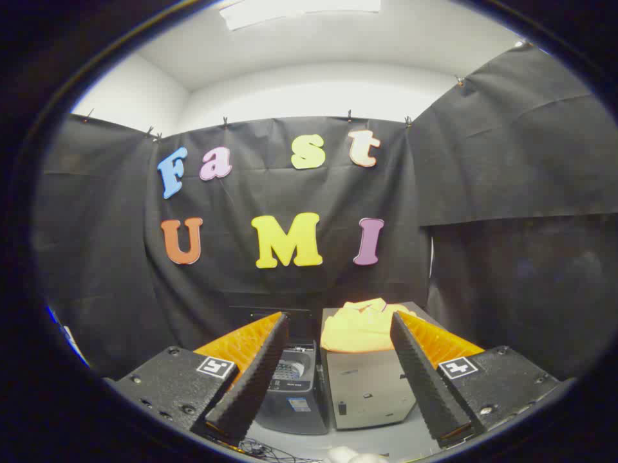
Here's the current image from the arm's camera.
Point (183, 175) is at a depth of 108 centimetres.
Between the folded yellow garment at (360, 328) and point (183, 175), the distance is 131 centimetres.
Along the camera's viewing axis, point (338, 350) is 47 centimetres out.
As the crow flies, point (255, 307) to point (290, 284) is 28 centimetres.
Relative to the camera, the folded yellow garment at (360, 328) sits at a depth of 57 centimetres.
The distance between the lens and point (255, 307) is 110 centimetres.
